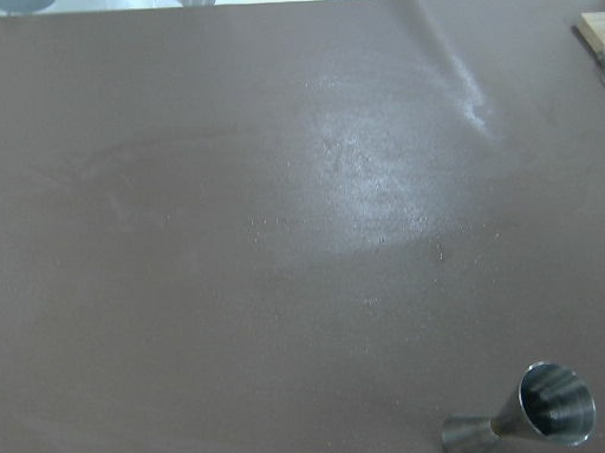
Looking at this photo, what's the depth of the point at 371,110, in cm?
57.1
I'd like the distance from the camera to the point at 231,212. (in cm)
47.0
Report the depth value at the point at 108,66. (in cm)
52.5
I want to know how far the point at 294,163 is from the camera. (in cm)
51.3
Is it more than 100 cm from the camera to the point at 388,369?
Nope.
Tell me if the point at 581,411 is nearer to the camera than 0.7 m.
Yep.
